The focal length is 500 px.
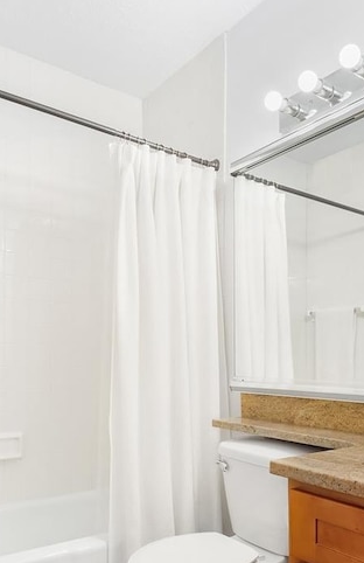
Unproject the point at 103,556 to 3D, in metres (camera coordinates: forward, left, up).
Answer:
(1.83, 0.31, -1.07)

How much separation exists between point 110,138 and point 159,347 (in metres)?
1.34

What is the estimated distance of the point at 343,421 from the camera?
161cm

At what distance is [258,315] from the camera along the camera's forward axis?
2.09 metres

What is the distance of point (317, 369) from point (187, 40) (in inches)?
65.3

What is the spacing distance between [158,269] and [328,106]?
34.5 inches

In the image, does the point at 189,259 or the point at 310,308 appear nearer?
the point at 310,308

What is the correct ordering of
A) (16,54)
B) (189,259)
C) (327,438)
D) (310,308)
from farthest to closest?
(16,54), (189,259), (310,308), (327,438)

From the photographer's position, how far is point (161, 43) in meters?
2.54

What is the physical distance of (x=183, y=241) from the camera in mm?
2234

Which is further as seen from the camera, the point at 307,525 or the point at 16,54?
the point at 16,54

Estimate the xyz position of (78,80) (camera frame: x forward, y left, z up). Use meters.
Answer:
(2.84, 0.52, 1.01)

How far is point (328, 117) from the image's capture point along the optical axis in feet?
5.94

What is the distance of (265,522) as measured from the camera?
154cm

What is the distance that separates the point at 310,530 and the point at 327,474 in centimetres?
15

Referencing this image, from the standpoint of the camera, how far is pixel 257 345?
6.80 ft

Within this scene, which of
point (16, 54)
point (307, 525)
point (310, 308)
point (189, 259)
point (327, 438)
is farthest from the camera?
point (16, 54)

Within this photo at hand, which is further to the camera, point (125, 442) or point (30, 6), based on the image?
point (30, 6)

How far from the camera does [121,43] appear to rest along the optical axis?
2.55 metres

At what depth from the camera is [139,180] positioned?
2164 mm

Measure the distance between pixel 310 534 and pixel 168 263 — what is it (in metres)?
1.36

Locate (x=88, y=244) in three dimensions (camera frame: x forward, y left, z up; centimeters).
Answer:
(273, 48, 17)

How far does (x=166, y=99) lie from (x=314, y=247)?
1.41 meters
